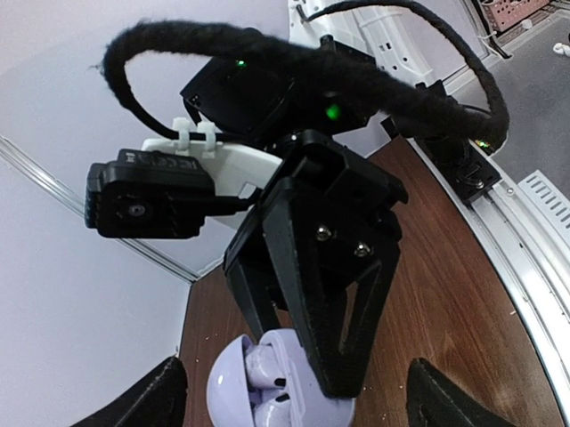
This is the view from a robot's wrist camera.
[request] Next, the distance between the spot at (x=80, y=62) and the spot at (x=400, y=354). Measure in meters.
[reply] Roughly 0.787 meters in a straight line.
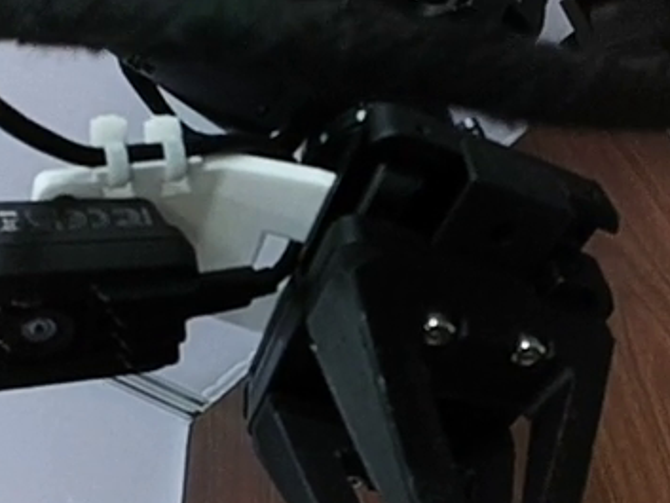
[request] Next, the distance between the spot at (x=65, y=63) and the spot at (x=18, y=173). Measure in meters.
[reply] Roughly 0.157 meters in a straight line.
